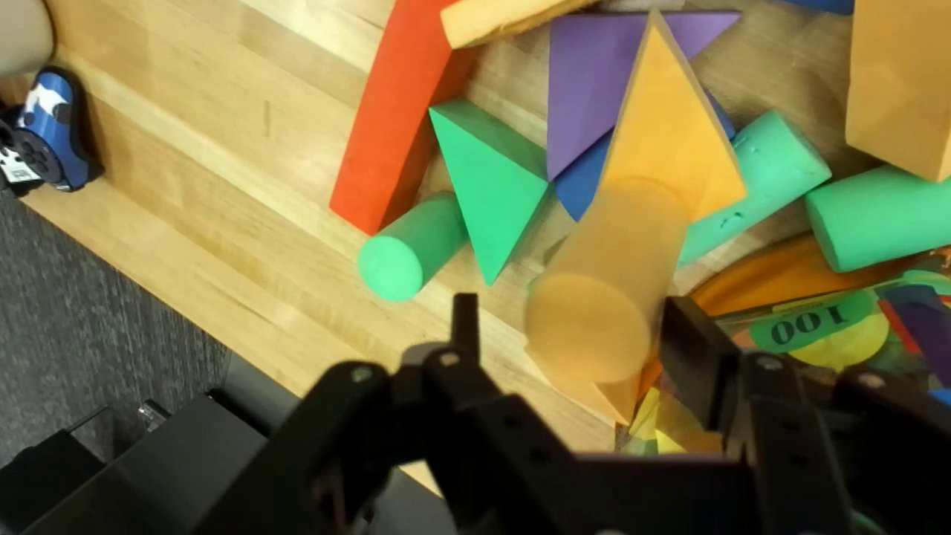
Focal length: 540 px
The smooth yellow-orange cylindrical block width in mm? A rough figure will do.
36 millimeters
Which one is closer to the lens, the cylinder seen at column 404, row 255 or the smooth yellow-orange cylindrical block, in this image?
The smooth yellow-orange cylindrical block
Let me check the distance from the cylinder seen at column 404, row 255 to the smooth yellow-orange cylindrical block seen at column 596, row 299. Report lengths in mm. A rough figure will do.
142 millimeters
